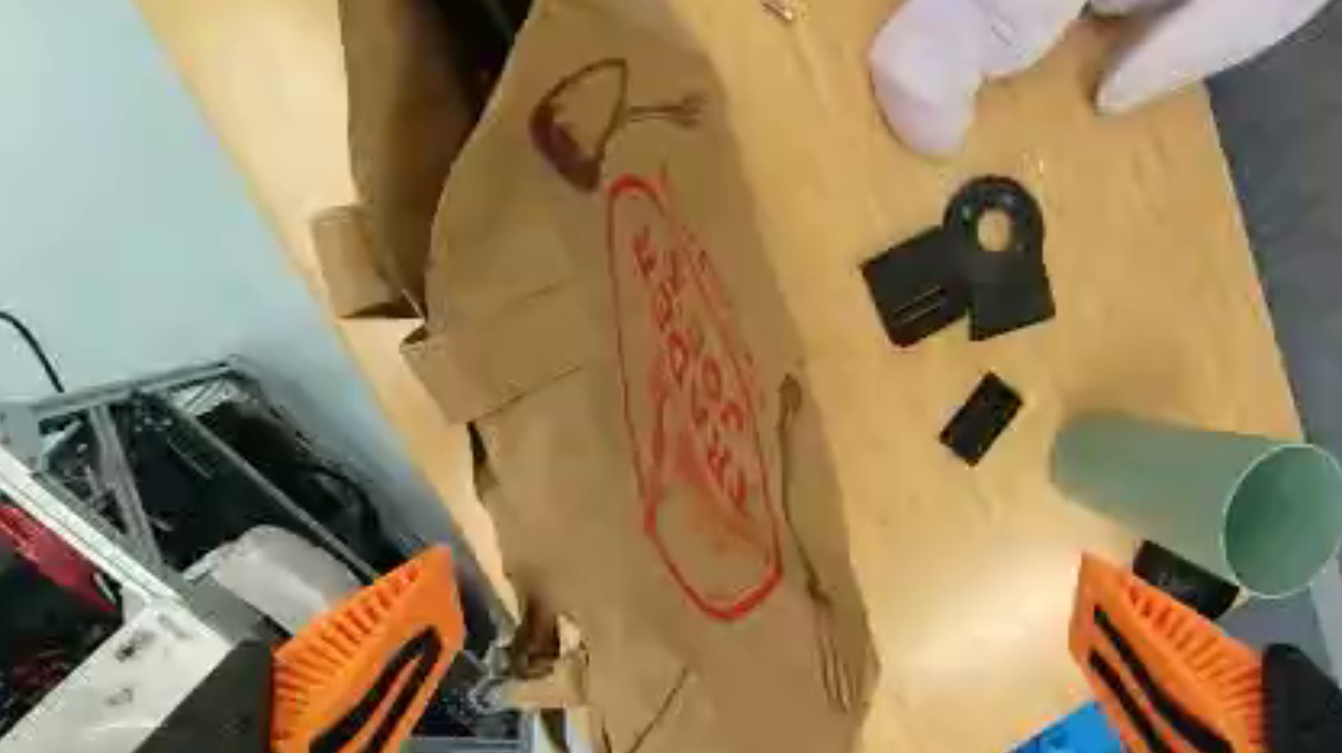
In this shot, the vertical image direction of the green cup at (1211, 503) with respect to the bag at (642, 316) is down.
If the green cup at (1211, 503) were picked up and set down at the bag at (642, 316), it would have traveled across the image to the left.
